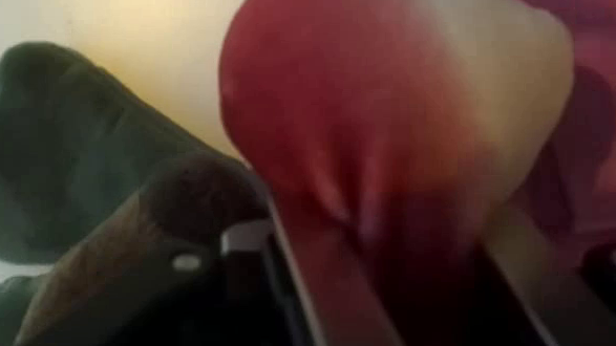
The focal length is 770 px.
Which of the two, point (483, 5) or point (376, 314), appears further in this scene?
point (483, 5)

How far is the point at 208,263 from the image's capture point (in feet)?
0.39

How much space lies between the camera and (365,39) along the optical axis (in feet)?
0.40

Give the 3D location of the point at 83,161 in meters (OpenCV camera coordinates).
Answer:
(-0.064, -0.003, 0.213)

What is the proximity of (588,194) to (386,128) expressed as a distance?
81 mm

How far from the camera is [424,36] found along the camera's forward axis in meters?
0.12

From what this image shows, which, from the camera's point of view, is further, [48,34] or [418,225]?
[48,34]

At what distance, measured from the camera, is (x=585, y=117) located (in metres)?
0.18

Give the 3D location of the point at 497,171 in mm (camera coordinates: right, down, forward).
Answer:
(28, -1, 121)

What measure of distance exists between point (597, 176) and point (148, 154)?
109 mm

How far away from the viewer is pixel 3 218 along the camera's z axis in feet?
0.73

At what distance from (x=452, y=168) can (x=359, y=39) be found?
2.5 cm

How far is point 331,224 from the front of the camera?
123mm

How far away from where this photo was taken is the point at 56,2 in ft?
0.73

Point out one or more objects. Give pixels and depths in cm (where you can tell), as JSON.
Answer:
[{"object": "turnip plush toy", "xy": [364, 58], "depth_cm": 12.3}, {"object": "moose toy", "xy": [117, 247]}]

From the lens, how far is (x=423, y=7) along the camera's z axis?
12.2 cm

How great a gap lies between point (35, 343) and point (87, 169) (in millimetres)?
122

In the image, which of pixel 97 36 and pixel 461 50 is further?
pixel 97 36
